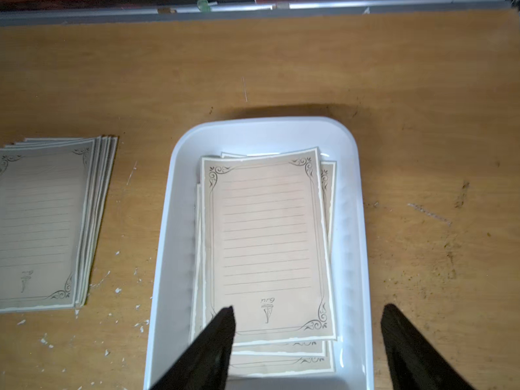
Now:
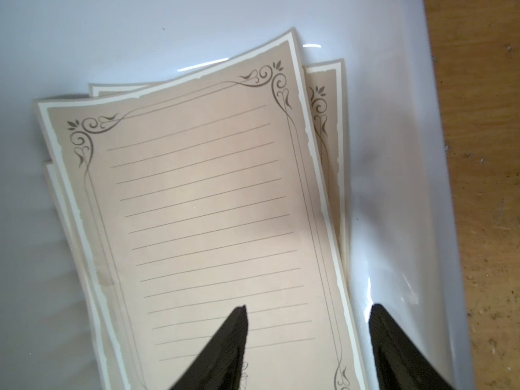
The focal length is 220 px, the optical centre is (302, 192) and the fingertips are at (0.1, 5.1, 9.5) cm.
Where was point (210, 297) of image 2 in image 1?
[258, 261]
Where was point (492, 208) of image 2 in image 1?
[395, 231]
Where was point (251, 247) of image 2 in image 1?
[284, 237]
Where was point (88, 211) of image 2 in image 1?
[208, 208]
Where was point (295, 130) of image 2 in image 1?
[313, 186]
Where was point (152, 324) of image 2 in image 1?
[224, 273]
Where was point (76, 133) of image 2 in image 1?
[212, 172]
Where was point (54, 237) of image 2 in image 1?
[190, 218]
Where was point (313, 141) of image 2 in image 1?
[320, 192]
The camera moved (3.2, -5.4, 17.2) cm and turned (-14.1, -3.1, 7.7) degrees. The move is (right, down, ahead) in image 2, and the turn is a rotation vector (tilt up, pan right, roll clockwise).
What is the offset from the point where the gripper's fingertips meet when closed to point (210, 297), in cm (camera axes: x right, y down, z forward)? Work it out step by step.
In image 1: (258, 261)
Lens distortion: small
Corrected for the turn = (258, 261) rotated by (14.1, 3.1, -7.7) degrees = (278, 209)
Disparity in y = 209 - 297 = -88 px
Pixels from centre = 209 - 192 = 17 px
Depth = (focal length * move down - pixels from centre * move ahead) / disparity = (220 * (-5.4) - 17 * 17.2) / (-88) = (-1188 - 292.4) / (-88) = -1480.4 / (-88) = 16.8 cm
Right of the camera ~ -7.1 cm
Down from the camera ~ 7.5 cm
Offset = (right, down, depth) - fingertips = (-7.1, 7.5, 16.8) - (0.1, 5.1, 9.5) = (-7.2, 2.4, 7.3) cm
Between the fingers? no
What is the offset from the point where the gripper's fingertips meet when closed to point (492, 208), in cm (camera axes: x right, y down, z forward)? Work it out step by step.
In image 1: (395, 231)
Lens distortion: small
Corrected for the turn = (395, 231) rotated by (14.1, 3.1, -7.7) degrees = (410, 163)
Disparity in x = 410 - 492 = -82 px
Pixels from centre = 410 - 302 = 108 px
Depth = (focal length * move right - pixels from centre * move ahead) / disparity = (220 * 3.2 - 108 * 17.2) / (-82) = (704 - 1857.6) / (-82) = -1153.6 / (-82) = 14.1 cm
Right of the camera = (x - centre x) * depth / focal length = (492 - 302) * 14.1 / 220 = 12.2 cm
Down from the camera = (y - centre y) * depth / focal length = (208 - 192) * 14.1 / 220 = 1.0 cm
Offset = (right, down, depth) - fingertips = (12.2, 1.0, 14.1) - (0.1, 5.1, 9.5) = (12.1, -4.1, 4.6) cm
Between the fingers? no
